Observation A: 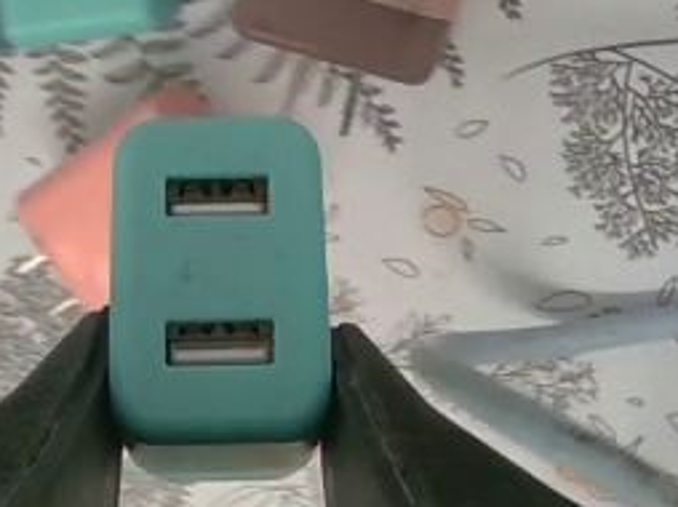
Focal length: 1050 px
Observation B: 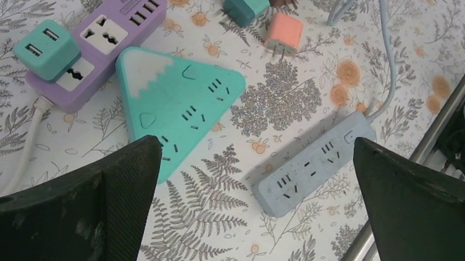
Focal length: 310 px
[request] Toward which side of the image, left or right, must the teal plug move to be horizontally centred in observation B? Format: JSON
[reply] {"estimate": "right"}
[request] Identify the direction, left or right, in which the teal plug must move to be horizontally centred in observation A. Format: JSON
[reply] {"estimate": "right"}
